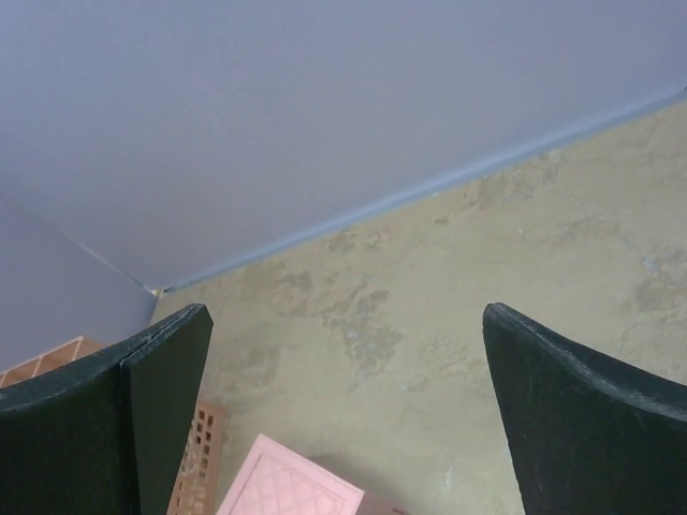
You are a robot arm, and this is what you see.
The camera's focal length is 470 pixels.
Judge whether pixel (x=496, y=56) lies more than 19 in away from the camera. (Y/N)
Y

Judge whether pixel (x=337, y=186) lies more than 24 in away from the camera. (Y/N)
Y

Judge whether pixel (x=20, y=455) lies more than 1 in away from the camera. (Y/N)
Y

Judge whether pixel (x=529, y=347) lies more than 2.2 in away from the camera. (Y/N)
Y

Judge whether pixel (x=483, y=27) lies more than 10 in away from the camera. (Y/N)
Y

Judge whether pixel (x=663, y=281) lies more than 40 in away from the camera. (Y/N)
N

